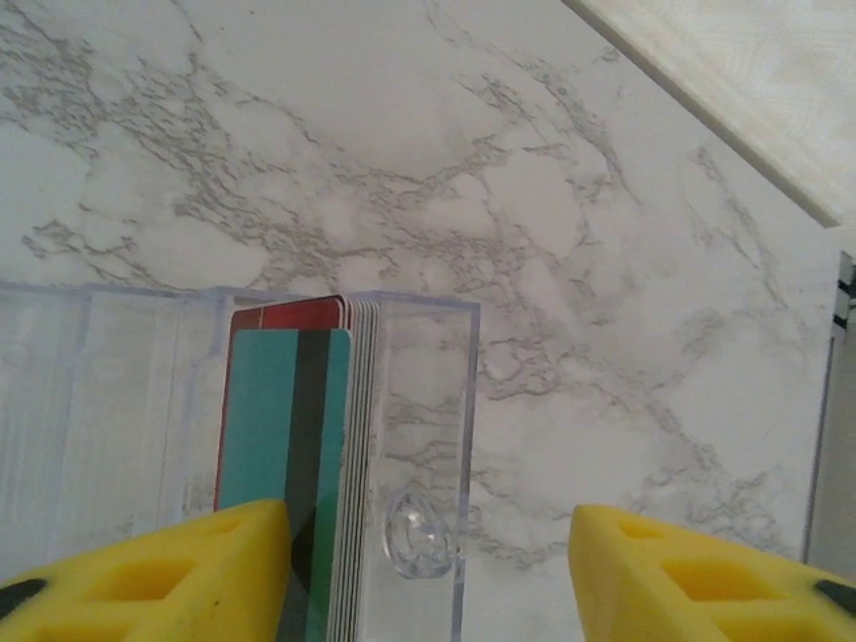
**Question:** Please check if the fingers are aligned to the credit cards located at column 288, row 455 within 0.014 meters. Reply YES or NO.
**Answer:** NO.

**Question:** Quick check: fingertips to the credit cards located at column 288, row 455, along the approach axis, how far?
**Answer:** About 1.0 centimeters.

